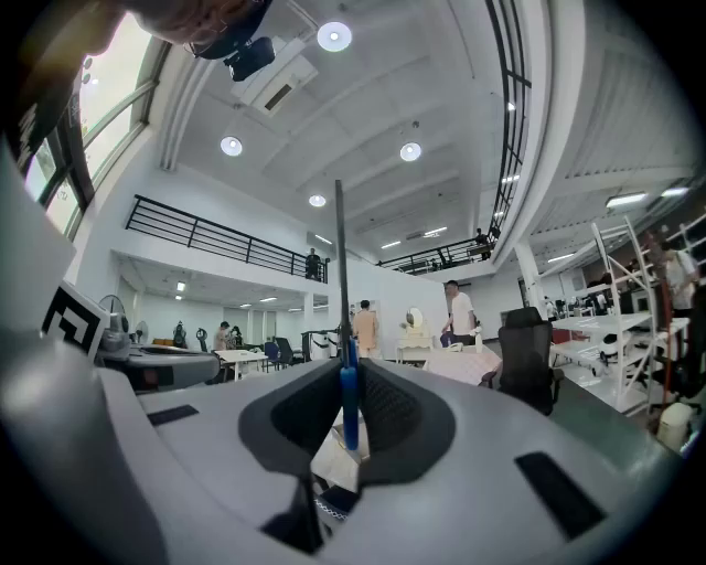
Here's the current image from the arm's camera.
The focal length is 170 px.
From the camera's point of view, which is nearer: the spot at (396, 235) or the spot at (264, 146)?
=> The spot at (264, 146)
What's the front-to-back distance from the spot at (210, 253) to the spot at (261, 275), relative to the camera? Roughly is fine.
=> 1.0 m
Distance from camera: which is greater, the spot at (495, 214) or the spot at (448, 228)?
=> The spot at (448, 228)
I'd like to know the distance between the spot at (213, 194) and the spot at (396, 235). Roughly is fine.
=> 7.0 m
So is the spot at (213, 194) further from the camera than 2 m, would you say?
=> Yes
